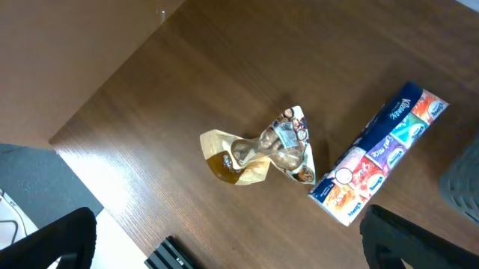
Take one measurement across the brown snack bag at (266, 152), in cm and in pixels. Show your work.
Actual size ≈ 18.5 cm
Edge pixels: (209, 166), (309, 143)
Apparent size = √((309 − 209)² + (166 − 143)²) = 103 px
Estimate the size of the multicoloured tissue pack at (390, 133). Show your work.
Actual size ≈ 26.4 cm
Edge pixels: (327, 210), (426, 91)
Apparent size = √((426 − 327)² + (210 − 91)²) = 155 px
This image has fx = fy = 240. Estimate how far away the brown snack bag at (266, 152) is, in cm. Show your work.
Depth = focal length × actual size / apparent size = 240 × 18.5 / 103 = 43.1 cm
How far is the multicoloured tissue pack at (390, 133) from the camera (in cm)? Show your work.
Depth = focal length × actual size / apparent size = 240 × 26.4 / 155 = 40.9 cm
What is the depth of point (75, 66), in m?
0.48
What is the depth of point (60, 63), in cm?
45.5
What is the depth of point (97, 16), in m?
0.45
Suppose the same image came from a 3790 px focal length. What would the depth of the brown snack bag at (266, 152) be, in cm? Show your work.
Depth = focal length × actual size / apparent size = 3790 × 18.5 / 103 = 680.7 cm
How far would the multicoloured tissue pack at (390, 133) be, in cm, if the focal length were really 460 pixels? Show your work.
Depth = focal length × actual size / apparent size = 460 × 26.4 / 155 = 78.3 cm
